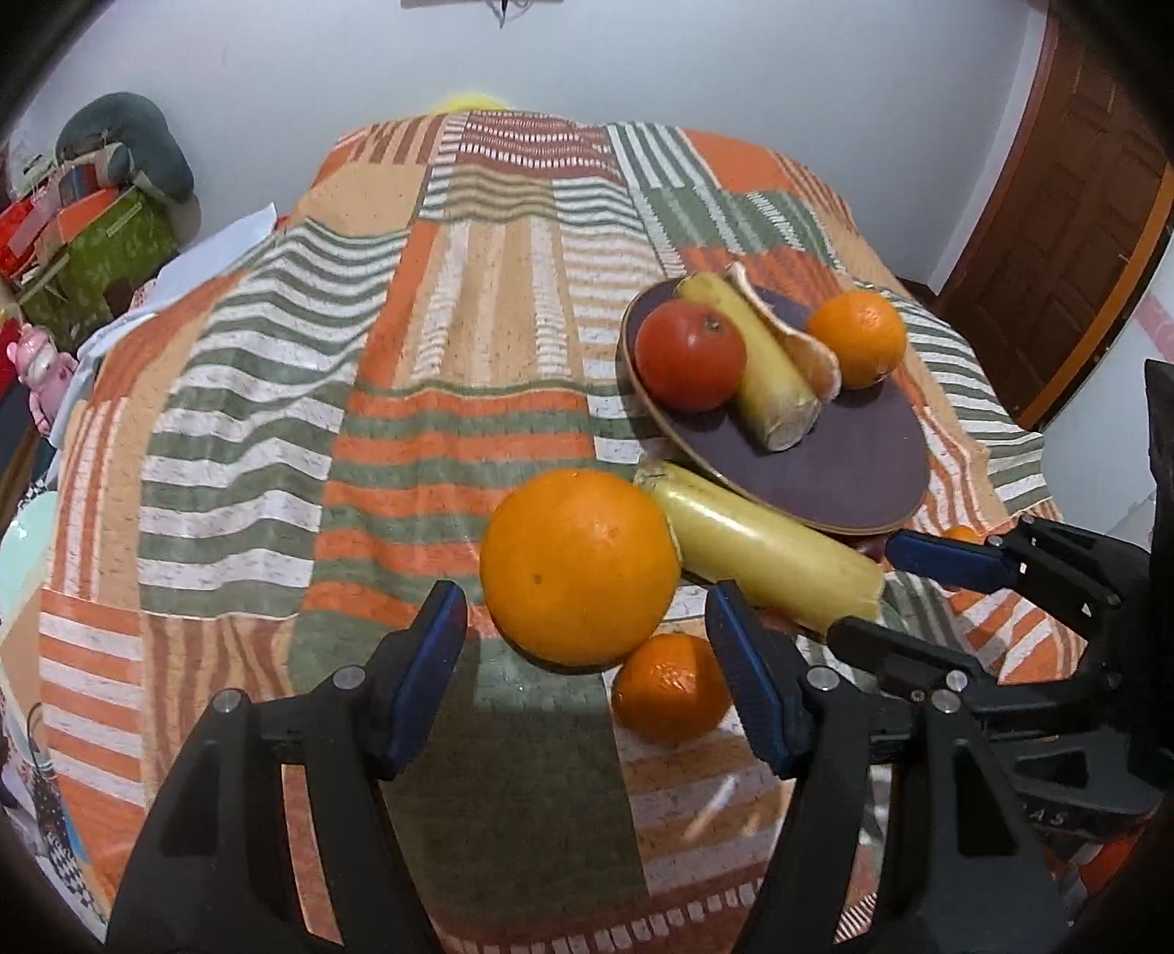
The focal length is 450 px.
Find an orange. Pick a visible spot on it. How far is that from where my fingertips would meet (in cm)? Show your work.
Where the fingertips would meet: pixel (589, 590), depth ~ 13.1 cm
Orange: pixel (580, 571), depth ~ 12.2 cm
Forward = object depth - fingertip depth = 12.2 - 13.1 = -0.9 cm
Right of the fingertips ~ -0.2 cm
Down from the fingertips ~ -0.8 cm
Total distance = sqrt(forward**2 + right**2 + down**2) = sqrt((-0.9)**2 + (-0.2)**2 + (-0.8)**2) = 1.2 cm
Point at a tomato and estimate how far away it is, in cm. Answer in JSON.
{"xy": [690, 356], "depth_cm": 17.8}
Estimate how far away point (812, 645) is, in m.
0.156
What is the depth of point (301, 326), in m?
0.205
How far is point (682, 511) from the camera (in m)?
0.157
